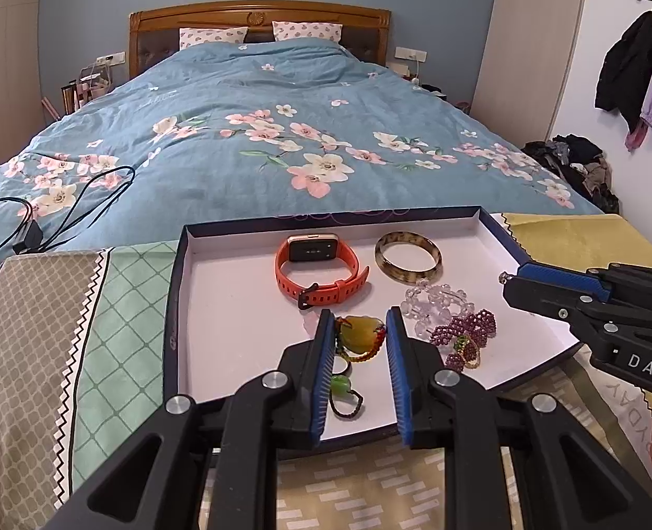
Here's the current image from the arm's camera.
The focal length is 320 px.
farther from camera: the point at (x=384, y=433) or the shallow white tray at (x=230, y=297)?
shallow white tray at (x=230, y=297)

How far does the camera sit from the point at (x=346, y=455)? [inches] Number only.
6.3

What's the distance between the shallow white tray at (x=230, y=297) and the floral blue bed at (x=277, y=135)? [inches] Number only.
18.4

Give me the range from the camera to the orange smartwatch at (x=322, y=268). [inches] Number only.
10.6

What distance is the floral blue bed at (x=277, y=135) from the camera at? [inches] Number only.
24.0

I'd like to know the distance between the point at (x=232, y=234) and the orange smartwatch at (x=322, y=268). [inches] Number only.
3.2

What depth would a depth sensor at the camera report for the point at (x=189, y=313)? [inches] Number only.
8.8

